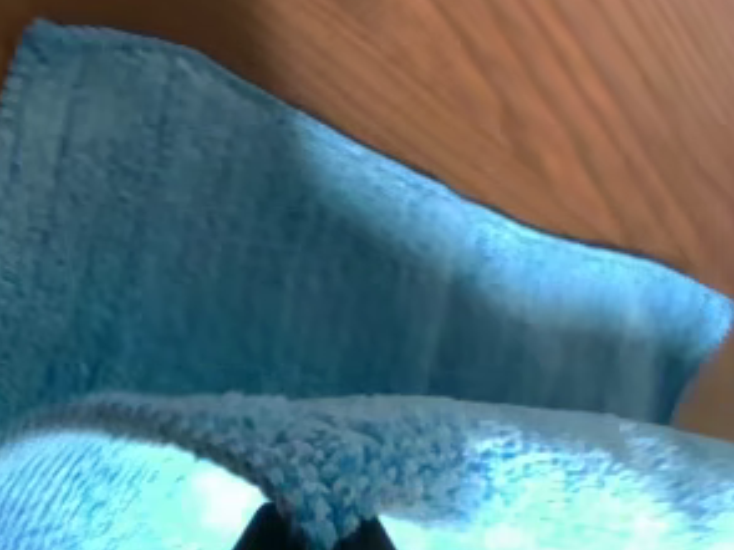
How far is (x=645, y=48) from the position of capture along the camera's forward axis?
0.301 meters

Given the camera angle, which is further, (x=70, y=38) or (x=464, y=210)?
(x=464, y=210)

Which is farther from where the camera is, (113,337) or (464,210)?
(464,210)

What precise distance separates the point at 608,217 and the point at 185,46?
189 mm

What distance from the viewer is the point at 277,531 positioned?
0.083 m

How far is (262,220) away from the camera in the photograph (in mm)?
184

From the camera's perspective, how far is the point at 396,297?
0.224 metres

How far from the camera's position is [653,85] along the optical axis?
1.017 ft

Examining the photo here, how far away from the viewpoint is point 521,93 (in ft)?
0.823

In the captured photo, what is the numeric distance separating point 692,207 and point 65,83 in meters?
0.284

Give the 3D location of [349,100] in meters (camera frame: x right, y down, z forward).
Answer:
(-0.005, -0.043, 0.200)

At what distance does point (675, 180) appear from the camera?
1.106 ft

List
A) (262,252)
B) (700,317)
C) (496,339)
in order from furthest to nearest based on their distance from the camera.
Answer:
(700,317) > (496,339) > (262,252)

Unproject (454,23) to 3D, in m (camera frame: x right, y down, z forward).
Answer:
(0.024, -0.069, 0.223)

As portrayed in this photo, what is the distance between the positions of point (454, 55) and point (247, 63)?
0.071m

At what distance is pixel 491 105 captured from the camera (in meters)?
0.241

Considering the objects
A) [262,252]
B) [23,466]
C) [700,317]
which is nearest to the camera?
[23,466]

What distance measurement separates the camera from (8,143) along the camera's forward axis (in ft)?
0.463

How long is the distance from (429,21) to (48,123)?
110 mm

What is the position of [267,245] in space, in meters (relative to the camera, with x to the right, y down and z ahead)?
(-0.023, -0.007, 0.187)

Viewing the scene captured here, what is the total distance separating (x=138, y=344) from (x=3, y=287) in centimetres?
3.2

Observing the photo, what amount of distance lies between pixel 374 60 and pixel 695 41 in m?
0.184
